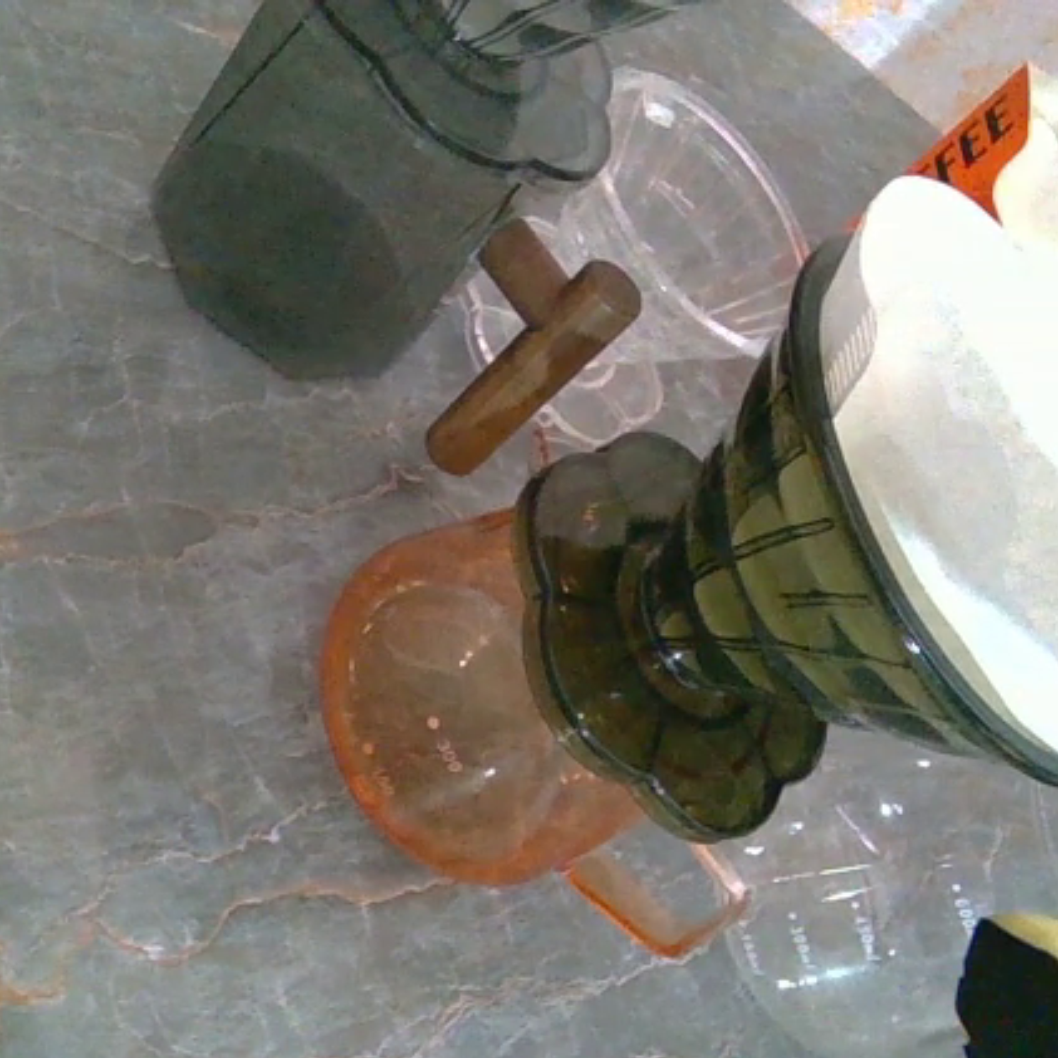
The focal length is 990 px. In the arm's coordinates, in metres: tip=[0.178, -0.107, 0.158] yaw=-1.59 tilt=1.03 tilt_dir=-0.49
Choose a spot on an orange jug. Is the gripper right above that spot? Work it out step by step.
Orange jug: at (436, 730)
Where the gripper would land: (38, 1013)
Offset right in the image ≈ 0.093 m
Offset up in the image ≈ 0.076 m
Image right, in the arm's axes = (cos(yaw), sin(yaw)) = (cos(-1.59), sin(-1.59)) = (-0.019, -1.000)
Image up, in the arm's axes = (-sin(yaw), cos(yaw)) = (1.000, -0.019)
Move = offset right × image right + offset up × image up = 0.093 × (-0.019, -1.000) + 0.076 × (1.000, -0.019) = (0.074, -0.094) m
Goal = tip + move = (0.178, -0.107) + (0.074, -0.094) = (0.252, -0.201) m
Distance to move = √(0.074² + (-0.094)²) = 0.120 m
Lined up (within 0.02 m)? 0.120 ≥ 0.02, so no
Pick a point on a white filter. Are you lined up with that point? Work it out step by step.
White filter: at (1036, 503)
Where the gripper would land: (38, 1013)
Offset right in the image ≈ 0.084 m
Offset up in the image ≈ 0.066 m
Image right, in the arm's axes = (cos(yaw), sin(yaw)) = (cos(-1.59), sin(-1.59)) = (-0.019, -1.000)
Image up, in the arm's axes = (-sin(yaw), cos(yaw)) = (1.000, -0.019)
Move = offset right × image right + offset up × image up = 0.084 × (-0.019, -1.000) + 0.066 × (1.000, -0.019) = (0.064, -0.085) m
Goal = tip + move = (0.178, -0.107) + (0.064, -0.085) = (0.242, -0.192) m
Distance to move = √(0.064² + (-0.085)²) = 0.106 m
Lined up (within 0.02 m)? 0.106 ≥ 0.02, so no
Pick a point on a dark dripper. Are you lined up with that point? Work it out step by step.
Dark dripper: at (772, 629)
Where the gripper would land: (38, 1013)
Offset right in the image ≈ 0.076 m
Offset up in the image ≈ 0.058 m
Image right, in the arm's axes = (cos(yaw), sin(yaw)) = (cos(-1.59), sin(-1.59)) = (-0.019, -1.000)
Image up, in the arm's axes = (-sin(yaw), cos(yaw)) = (1.000, -0.019)
Move = offset right × image right + offset up × image up = 0.076 × (-0.019, -1.000) + 0.058 × (1.000, -0.019) = (0.057, -0.077) m
Goal = tip + move = (0.178, -0.107) + (0.057, -0.077) = (0.235, -0.184) m
Distance to move = √(0.057² + (-0.077)²) = 0.096 m
Lined up (within 0.02 m)? 0.096 ≥ 0.02, so no
